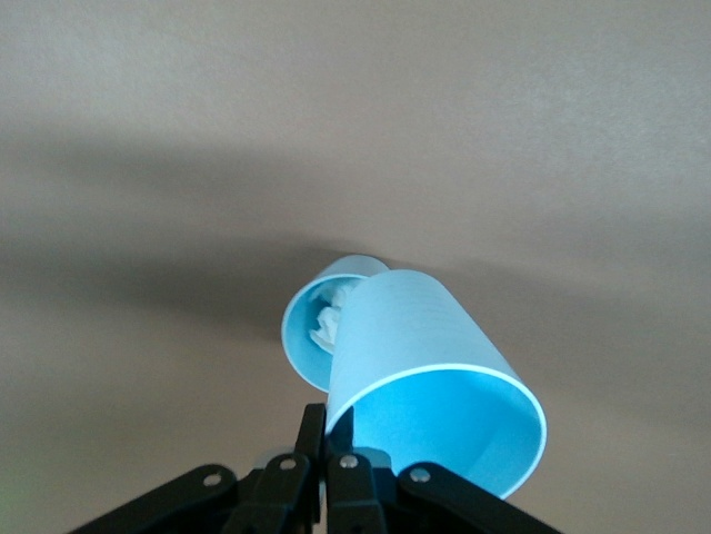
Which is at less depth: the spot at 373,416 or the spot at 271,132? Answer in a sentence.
The spot at 373,416 is the nearer one.
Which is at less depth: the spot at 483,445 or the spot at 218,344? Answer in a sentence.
The spot at 483,445 is the nearer one.
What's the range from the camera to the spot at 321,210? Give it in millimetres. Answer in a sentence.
It's roughly 306 millimeters from the lens.
